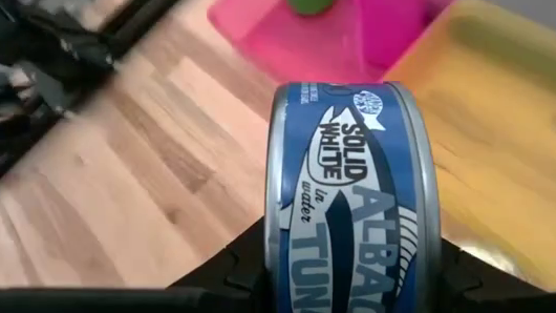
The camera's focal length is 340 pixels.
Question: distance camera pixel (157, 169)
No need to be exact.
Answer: 47 cm

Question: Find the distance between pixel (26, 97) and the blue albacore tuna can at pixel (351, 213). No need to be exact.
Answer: 67 cm

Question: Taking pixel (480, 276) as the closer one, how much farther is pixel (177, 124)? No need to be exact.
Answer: 43 cm

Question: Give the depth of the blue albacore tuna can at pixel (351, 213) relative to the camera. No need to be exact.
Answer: 7 cm

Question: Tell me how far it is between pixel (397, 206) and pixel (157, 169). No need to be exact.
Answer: 45 cm

